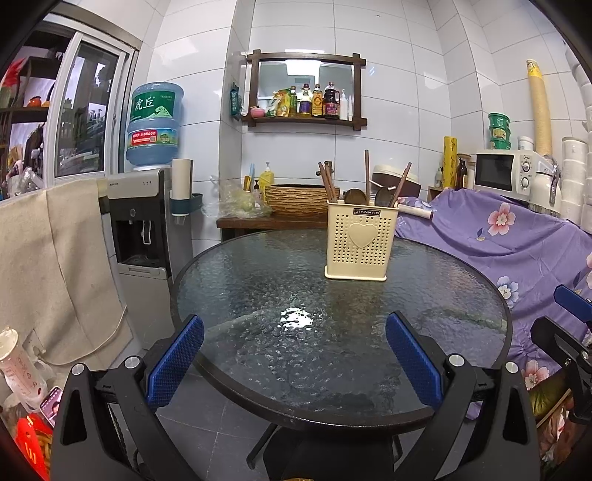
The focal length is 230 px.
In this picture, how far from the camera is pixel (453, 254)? Looks like 804 mm.
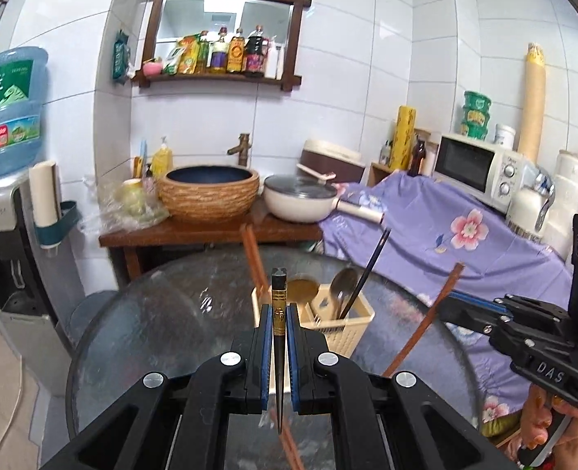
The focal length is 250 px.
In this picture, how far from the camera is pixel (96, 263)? Looks like 736 mm.
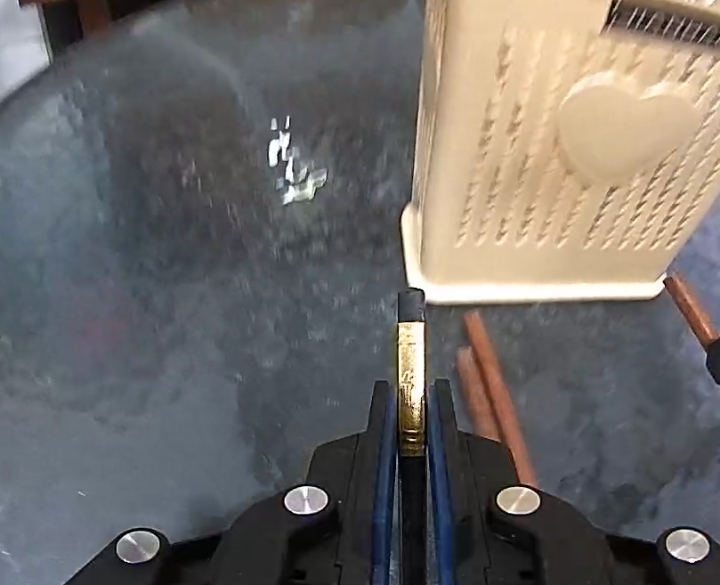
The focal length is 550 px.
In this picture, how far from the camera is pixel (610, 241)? Looks like 215 mm.
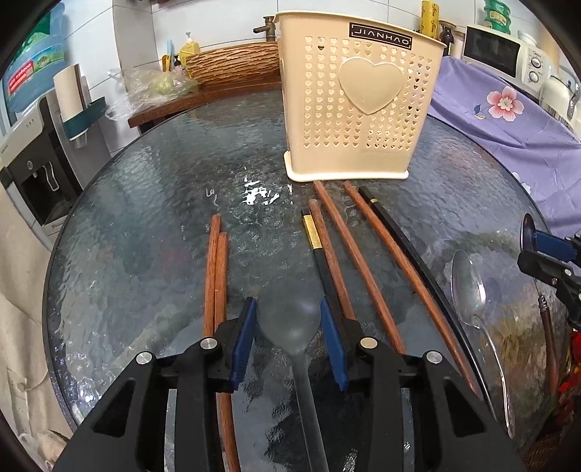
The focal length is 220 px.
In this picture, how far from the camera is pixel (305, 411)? Looks like 91 mm.
